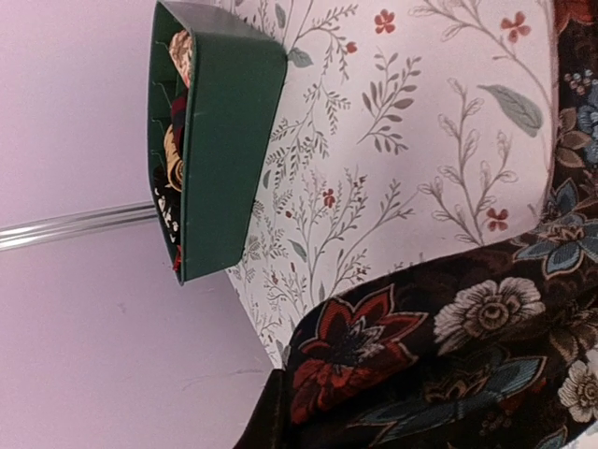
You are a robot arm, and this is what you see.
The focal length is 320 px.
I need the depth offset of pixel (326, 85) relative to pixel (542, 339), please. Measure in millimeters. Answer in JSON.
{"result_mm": 143}

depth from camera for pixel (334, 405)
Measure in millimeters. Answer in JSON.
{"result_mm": 69}

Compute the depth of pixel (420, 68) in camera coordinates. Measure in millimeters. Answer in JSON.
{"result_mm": 145}

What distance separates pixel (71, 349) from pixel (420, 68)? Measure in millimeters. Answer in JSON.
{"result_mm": 537}

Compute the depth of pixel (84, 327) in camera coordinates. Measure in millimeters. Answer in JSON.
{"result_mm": 403}

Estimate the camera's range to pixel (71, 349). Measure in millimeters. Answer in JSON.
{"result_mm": 371}

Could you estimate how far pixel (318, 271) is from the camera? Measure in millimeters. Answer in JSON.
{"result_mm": 262}

